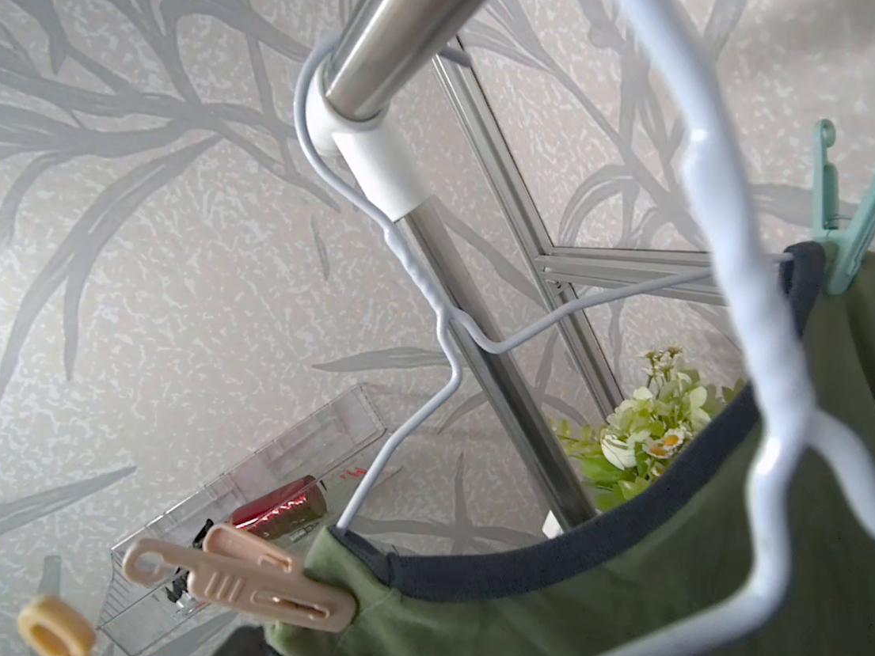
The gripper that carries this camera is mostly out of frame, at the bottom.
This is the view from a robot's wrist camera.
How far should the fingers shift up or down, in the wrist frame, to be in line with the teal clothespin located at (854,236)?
Up: 0.021 metres
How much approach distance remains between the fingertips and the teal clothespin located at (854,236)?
~0.175 metres
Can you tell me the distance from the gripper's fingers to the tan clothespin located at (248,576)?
~0.105 metres
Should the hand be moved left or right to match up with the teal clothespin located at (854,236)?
Right
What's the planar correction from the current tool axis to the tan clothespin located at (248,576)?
Left: 0.066 metres; down: 0.054 metres
